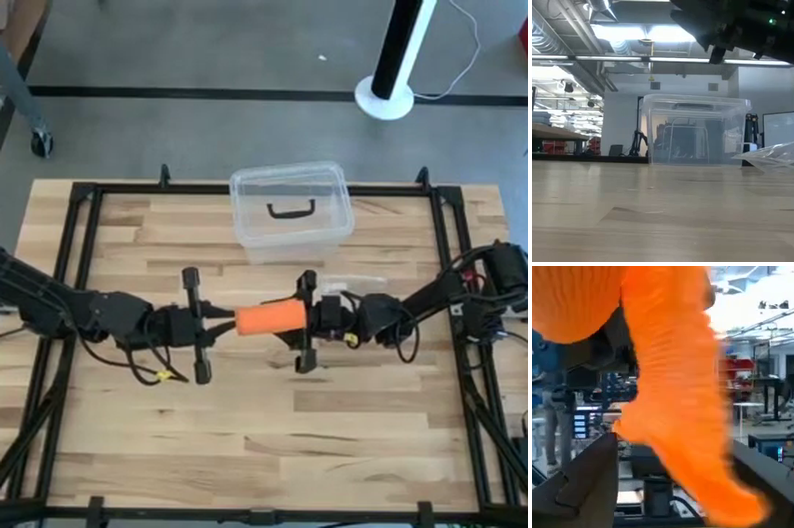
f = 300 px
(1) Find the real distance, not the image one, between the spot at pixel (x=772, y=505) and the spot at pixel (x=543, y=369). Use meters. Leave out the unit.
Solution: 0.17
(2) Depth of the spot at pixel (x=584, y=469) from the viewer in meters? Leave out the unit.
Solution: 0.07
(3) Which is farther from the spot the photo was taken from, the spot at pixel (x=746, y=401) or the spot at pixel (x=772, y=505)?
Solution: spot at pixel (x=746, y=401)
